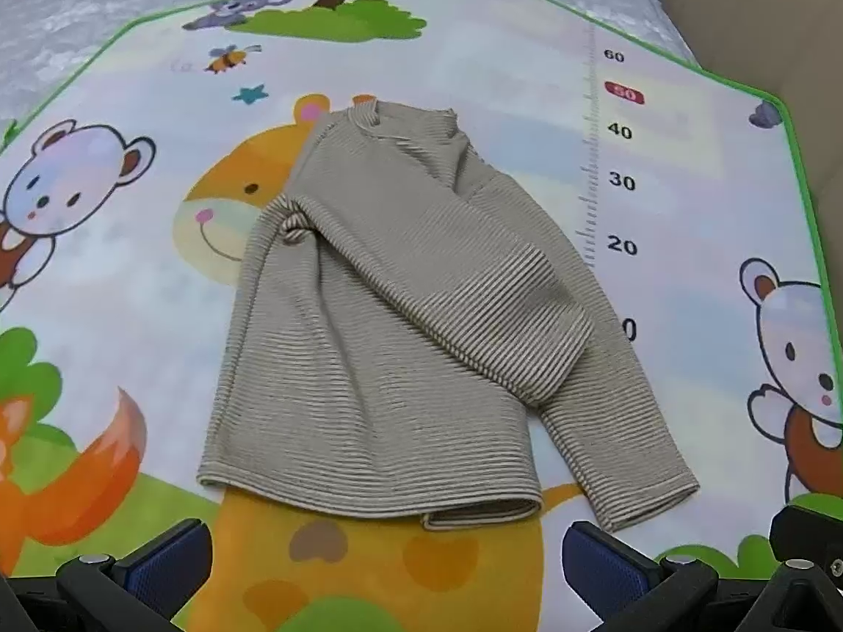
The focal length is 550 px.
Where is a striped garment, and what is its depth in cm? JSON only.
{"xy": [413, 304], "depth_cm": 39.4}
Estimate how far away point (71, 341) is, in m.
0.427
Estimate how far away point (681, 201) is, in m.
0.514
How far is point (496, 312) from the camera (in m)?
0.378
